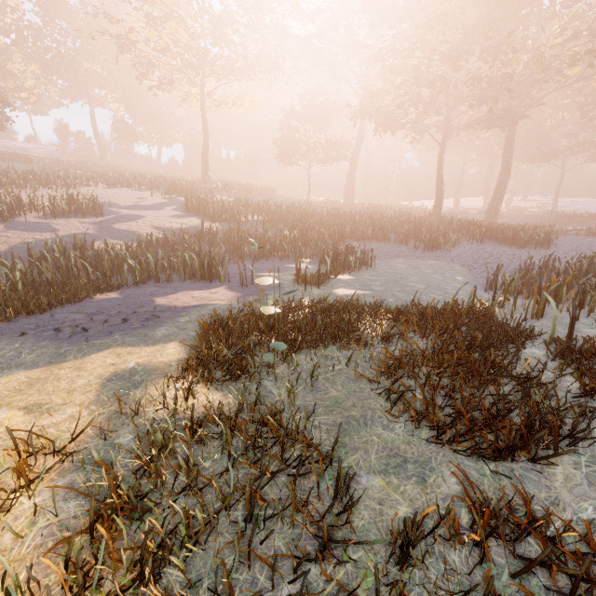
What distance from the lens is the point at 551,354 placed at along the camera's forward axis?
5.54m

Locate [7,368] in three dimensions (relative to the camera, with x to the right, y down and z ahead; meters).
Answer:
(-5.15, 1.25, 5.29)

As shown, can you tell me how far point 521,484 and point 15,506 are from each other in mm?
4916

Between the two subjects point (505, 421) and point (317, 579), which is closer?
point (317, 579)

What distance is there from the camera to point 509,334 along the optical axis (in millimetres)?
6000

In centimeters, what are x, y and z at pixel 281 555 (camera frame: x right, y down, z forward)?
(-13, 211, 244)

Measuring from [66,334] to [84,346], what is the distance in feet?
3.33

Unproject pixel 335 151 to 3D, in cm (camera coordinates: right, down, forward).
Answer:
(489, -1903, 3866)

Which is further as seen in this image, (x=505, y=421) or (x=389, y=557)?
(x=505, y=421)

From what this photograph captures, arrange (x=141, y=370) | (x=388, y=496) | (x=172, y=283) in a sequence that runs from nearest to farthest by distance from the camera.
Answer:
(x=388, y=496), (x=141, y=370), (x=172, y=283)

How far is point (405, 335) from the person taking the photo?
610cm

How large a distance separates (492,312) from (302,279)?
622cm

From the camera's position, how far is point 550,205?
61.0 metres

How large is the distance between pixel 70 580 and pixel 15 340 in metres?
6.21

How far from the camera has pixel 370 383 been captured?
4895 millimetres

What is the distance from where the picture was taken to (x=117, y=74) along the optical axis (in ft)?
171

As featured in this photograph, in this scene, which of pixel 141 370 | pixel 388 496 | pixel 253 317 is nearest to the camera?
pixel 388 496

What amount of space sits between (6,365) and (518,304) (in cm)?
1249

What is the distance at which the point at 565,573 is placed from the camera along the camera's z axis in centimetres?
223

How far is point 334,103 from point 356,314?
125 ft

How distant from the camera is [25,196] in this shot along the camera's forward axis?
76.6 feet

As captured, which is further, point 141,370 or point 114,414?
point 141,370

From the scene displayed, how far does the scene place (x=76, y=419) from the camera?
4.08m
